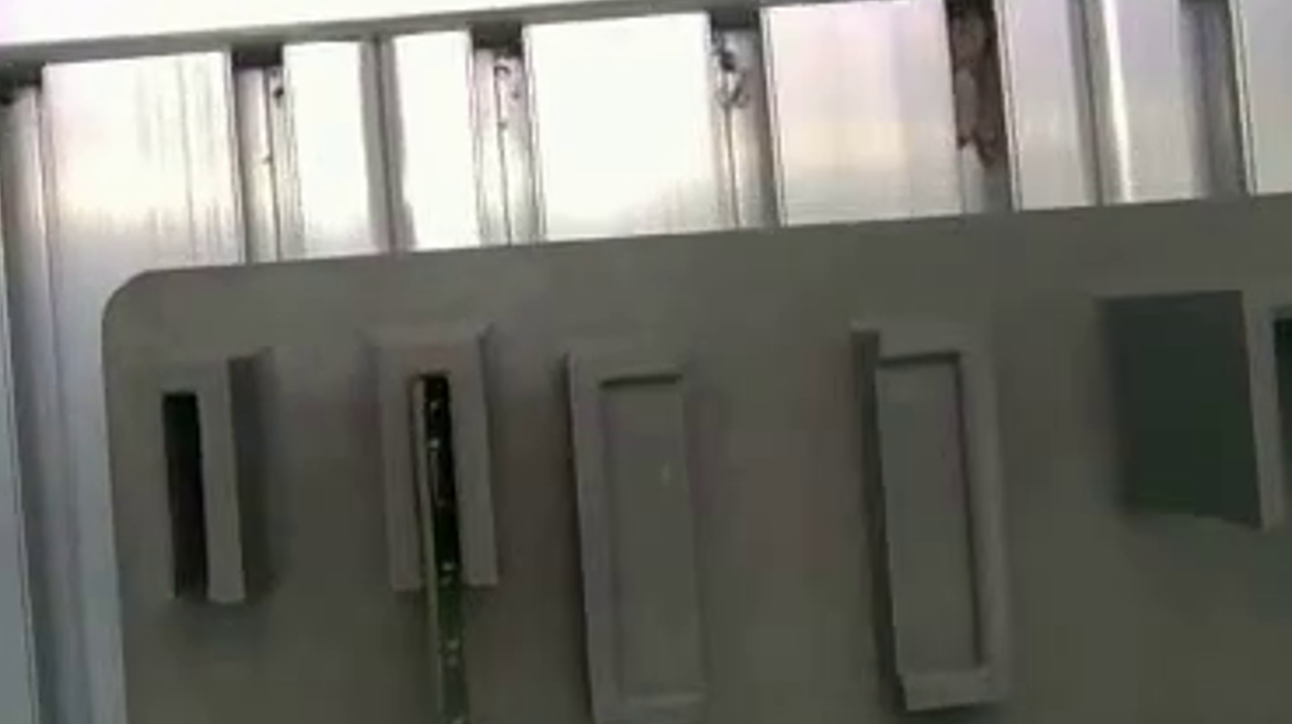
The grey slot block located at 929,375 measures 0.020m across.
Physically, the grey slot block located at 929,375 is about 0.058m in length.
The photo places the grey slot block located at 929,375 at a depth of 0.213m.
